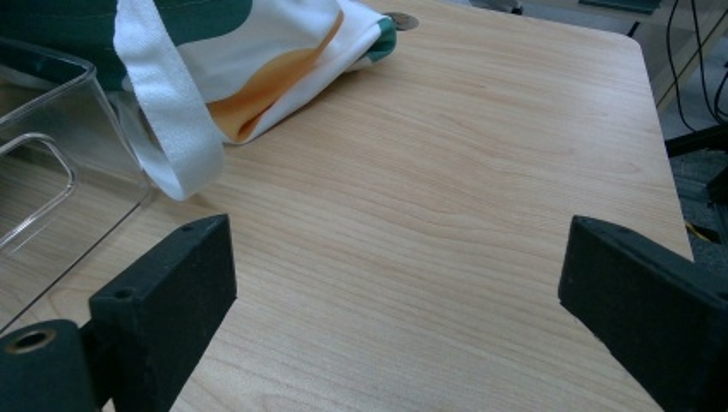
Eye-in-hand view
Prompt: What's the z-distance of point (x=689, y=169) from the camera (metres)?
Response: About 1.210 metres.

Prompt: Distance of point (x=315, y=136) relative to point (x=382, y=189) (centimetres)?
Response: About 6.8 centimetres.

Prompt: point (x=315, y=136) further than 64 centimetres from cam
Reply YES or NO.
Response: NO.

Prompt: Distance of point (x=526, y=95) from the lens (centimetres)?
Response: About 31.2 centimetres.

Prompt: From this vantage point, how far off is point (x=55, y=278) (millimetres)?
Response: About 179 millimetres.

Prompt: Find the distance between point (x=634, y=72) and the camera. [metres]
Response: About 0.346 metres.

